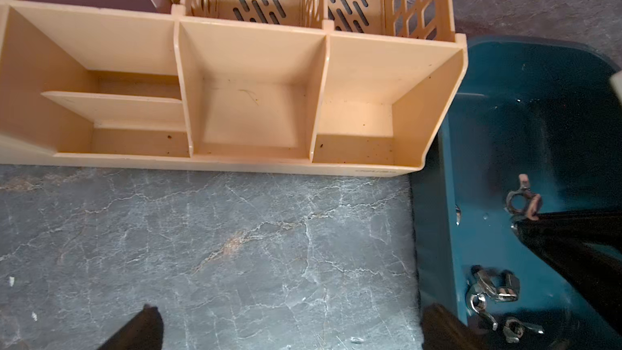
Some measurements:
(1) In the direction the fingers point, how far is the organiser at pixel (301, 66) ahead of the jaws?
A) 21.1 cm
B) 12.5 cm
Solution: B
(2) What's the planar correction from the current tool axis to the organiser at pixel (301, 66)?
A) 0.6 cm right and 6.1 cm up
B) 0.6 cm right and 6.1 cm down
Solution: A
